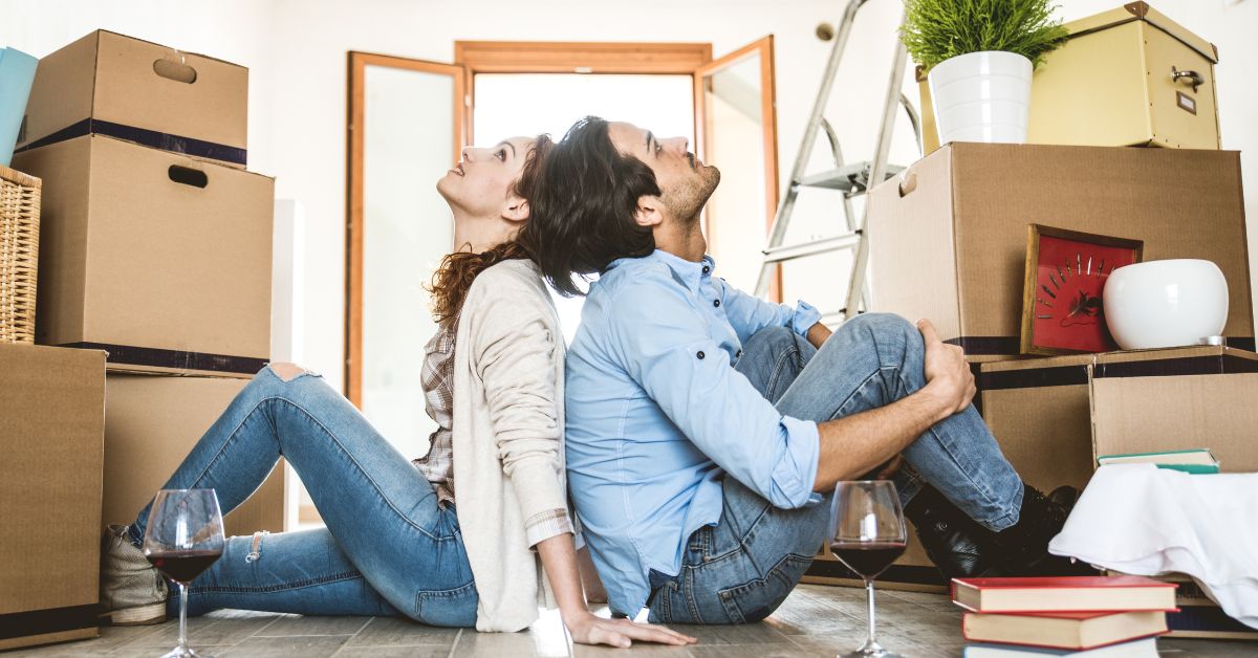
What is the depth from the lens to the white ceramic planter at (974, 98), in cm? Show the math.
Edges: (929, 96), (1030, 96)
Physical size parallel to the image plane ≈ 21.8 cm
Size in the image = 1030 - 929 = 101 px
Focal length ≈ 980 px
Depth = focal length × physical size / size in the image = 980 × 21.8 / 101 = 211.5 cm
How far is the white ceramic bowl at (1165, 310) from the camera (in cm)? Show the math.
Edges: (1102, 304), (1228, 304)
Physical size parallel to the image plane ≈ 22.9 cm
Size in the image = 1228 - 1102 = 126 px
Depth = focal length × physical size / size in the image = 980 × 22.9 / 126 = 178.1 cm
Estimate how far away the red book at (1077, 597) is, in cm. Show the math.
Edges: (951, 596), (1176, 593)
Physical size parallel to the image plane ≈ 25.9 cm
Size in the image = √((1176 - 951)² + (596 - 593)²) = 225 px
Depth = focal length × physical size / size in the image = 980 × 25.9 / 225 = 112.8 cm
